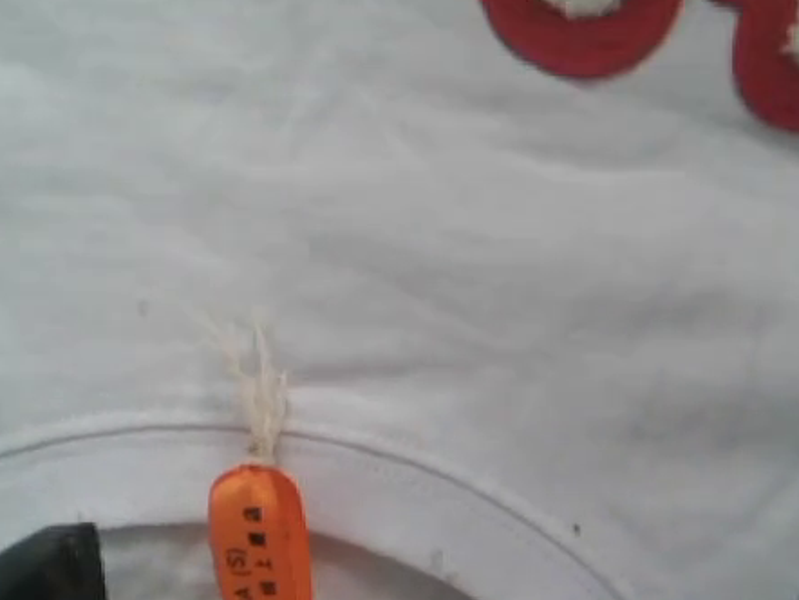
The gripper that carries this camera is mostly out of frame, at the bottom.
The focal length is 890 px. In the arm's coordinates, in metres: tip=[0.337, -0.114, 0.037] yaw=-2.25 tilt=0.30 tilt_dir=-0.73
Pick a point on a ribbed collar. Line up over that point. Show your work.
Ribbed collar: pixel (454, 510)
Where the gripper would land: (454, 505)
Offset right in the image ≈ 0.000 m
Offset up in the image ≈ -0.001 m
Image right, in the arm's axes = (cos(yaw), sin(yaw)) = (cos(-2.25), sin(-2.25)) = (-0.628, -0.778)
Image up, in the arm's axes = (-sin(yaw), cos(yaw)) = (0.778, -0.628)
Move = offset right × image right + offset up × image up = 0.000 × (-0.628, -0.778) + (-0.001) × (0.778, -0.628) = (-0.001, 0.001) m
New position = tip + move = (0.337, -0.114) + (-0.001, 0.001) = (0.336, -0.113) m
Distance to move = √((-0.001)² + 0.001²) = 0.001 m
Lined up to begin with (within 0.02 m)? 0.001 < 0.02, so yes
